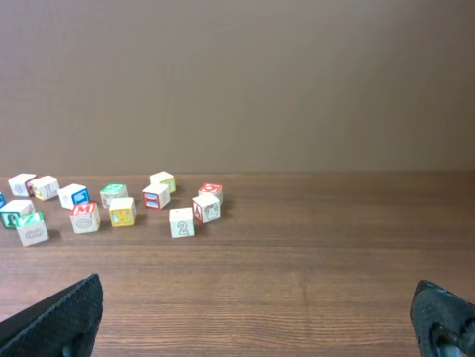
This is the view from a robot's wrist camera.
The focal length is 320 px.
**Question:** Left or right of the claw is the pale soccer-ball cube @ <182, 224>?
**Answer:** Left.

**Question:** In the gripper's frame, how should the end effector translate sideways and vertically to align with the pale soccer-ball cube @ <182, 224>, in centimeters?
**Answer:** Left: 10.2 cm / down: 16.5 cm.

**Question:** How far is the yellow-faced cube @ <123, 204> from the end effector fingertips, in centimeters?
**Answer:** Around 41.5 cm.

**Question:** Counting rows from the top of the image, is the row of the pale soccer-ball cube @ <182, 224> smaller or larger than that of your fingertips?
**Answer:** Smaller.

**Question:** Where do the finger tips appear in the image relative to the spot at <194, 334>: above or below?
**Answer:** Above.

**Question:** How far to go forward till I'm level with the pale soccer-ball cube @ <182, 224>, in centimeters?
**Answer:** Around 29.4 cm.

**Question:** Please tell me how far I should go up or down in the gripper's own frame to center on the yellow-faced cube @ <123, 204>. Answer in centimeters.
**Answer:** Down: 15.6 cm.

